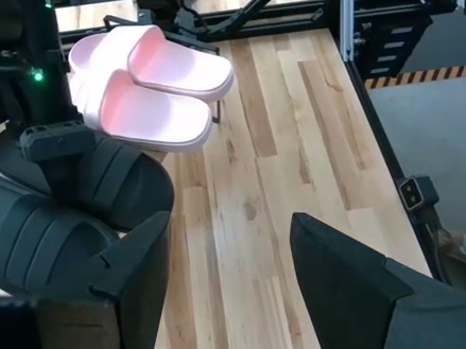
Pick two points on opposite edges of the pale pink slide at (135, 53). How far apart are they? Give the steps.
Actual size ≈ 24.7 cm
Endpoints: (78, 41), (234, 75)
Size in the image = √((234 − 78)² + (75 − 41)²) = 160 px
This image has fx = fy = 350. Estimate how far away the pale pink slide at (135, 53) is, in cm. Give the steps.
Distance from the camera = focal length × actual size / size in the image = 350 × 24.7 / 160 = 54.0 cm
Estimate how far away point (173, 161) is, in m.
0.640
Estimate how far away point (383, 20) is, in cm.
78.1
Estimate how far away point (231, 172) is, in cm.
62.3
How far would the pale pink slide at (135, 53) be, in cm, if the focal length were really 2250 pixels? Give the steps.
Distance from the camera = focal length × actual size / size in the image = 2250 × 24.7 / 160 = 347.3 cm
